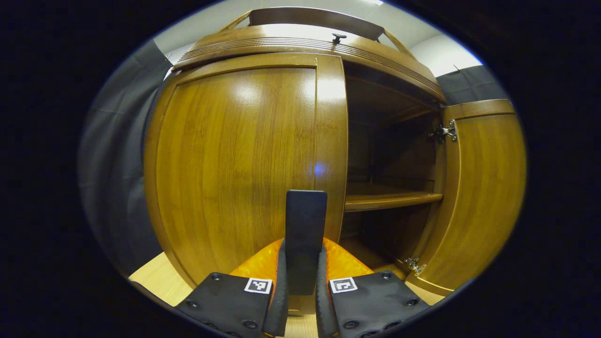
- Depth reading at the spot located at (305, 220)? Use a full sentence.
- From the viewpoint of this photo, the spot located at (305, 220) is 11.9 centimeters away.
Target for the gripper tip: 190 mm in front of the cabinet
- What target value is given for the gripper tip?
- The target value given is 190 mm.
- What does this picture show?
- A gripper is in front of a brown wooden cabinet with its right door open, seen through a wide round lens.
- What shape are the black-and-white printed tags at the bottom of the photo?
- Square
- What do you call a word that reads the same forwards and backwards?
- It is called a palindrome.
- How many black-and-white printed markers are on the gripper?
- Two
